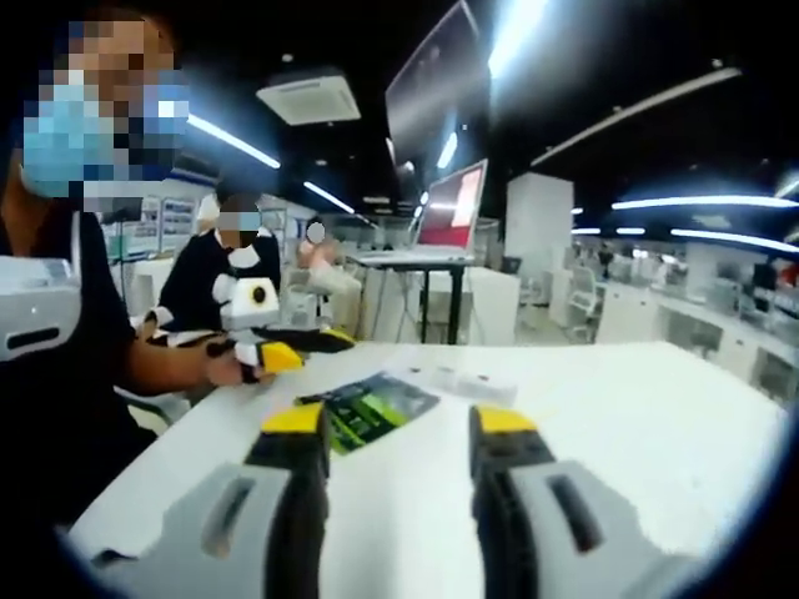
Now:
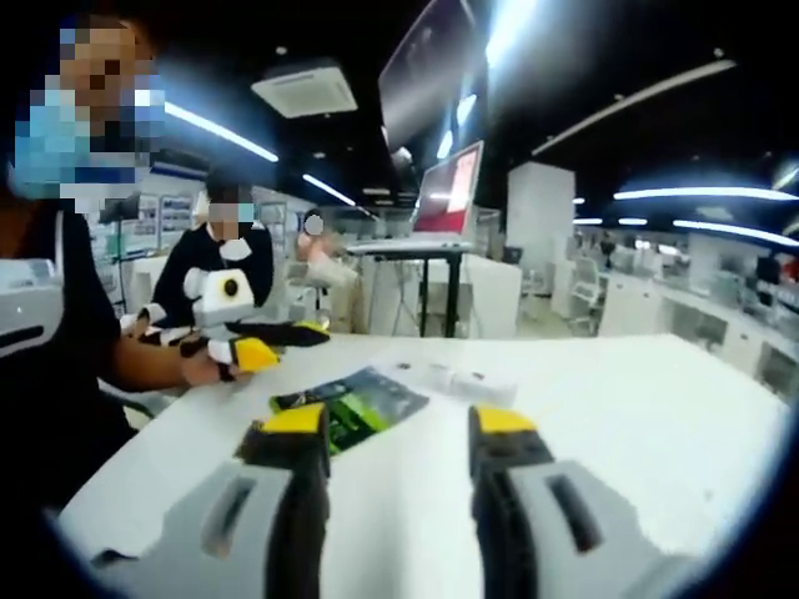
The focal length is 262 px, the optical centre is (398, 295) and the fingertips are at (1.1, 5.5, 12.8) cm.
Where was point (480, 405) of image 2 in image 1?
[482, 405]
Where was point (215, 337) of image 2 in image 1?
[242, 340]
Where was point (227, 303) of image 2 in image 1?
[256, 309]
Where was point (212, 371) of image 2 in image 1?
[235, 373]
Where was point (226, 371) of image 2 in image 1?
[250, 373]
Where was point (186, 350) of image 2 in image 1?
[213, 351]
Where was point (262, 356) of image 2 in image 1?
[287, 359]
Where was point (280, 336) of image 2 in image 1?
[306, 342]
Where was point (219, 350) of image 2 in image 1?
[245, 352]
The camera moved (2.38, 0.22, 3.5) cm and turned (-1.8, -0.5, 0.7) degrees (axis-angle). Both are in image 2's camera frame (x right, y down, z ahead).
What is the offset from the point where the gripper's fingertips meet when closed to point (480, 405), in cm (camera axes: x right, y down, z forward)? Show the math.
Match in image 1: (482, 405)
Lens distortion: too large to triangulate
Estimated depth: about 29.6 cm
Right of the camera: about 10.2 cm
Down from the camera: about 13.8 cm
Offset = (right, down, depth) - fingertips = (10.2, 13.8, 29.6) - (1.1, 5.5, 12.8) = (9.1, 8.3, 16.8) cm
If I closed now, would that point be between the fingertips? no
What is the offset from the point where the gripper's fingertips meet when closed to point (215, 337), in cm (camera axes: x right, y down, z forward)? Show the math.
Match in image 1: (242, 340)
Lens distortion: too large to triangulate
Estimated depth: about 23.5 cm
Right of the camera: about -20.2 cm
Down from the camera: about 4.7 cm
Offset = (right, down, depth) - fingertips = (-20.2, 4.7, 23.5) - (1.1, 5.5, 12.8) = (-21.3, -0.8, 10.7) cm
If I closed now, would that point be between the fingertips? no
